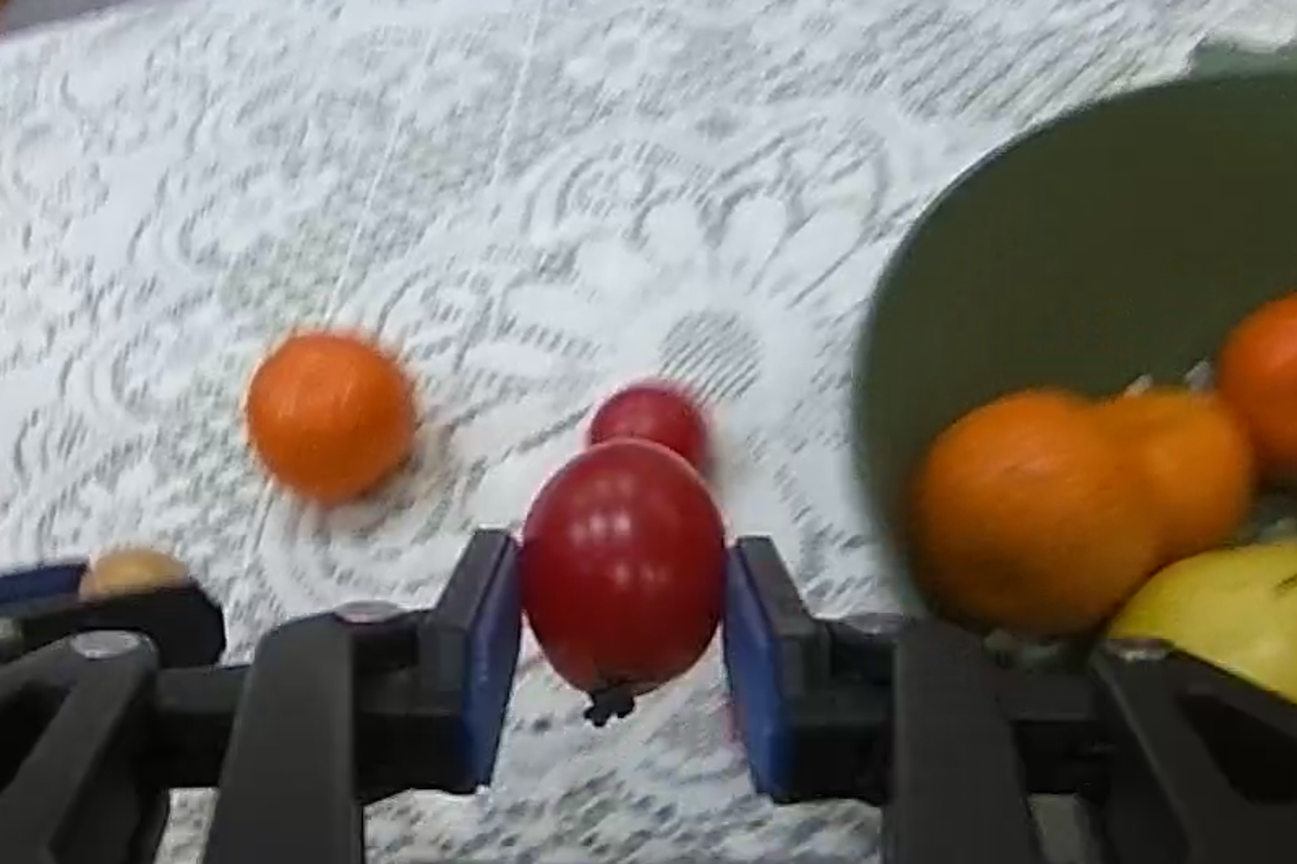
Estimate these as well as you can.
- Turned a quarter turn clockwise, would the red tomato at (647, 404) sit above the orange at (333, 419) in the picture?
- no
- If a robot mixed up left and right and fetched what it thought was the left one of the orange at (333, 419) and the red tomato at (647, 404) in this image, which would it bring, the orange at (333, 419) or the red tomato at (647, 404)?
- the red tomato
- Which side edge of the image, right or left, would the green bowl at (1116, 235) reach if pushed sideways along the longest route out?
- left
